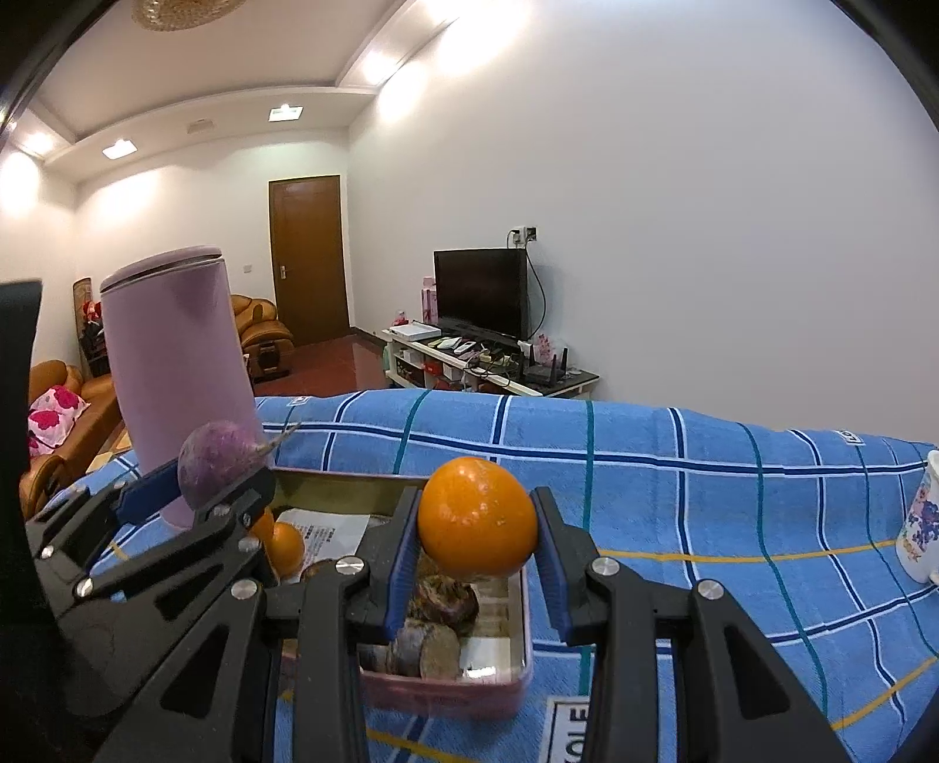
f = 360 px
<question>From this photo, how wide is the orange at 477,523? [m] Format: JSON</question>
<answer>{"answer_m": 0.035}</answer>
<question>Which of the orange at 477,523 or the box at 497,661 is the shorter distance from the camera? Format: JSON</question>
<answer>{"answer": "orange"}</answer>
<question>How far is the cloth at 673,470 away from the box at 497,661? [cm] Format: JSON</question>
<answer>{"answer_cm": 19.7}</answer>
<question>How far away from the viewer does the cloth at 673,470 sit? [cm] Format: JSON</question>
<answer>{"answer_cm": 25.6}</answer>
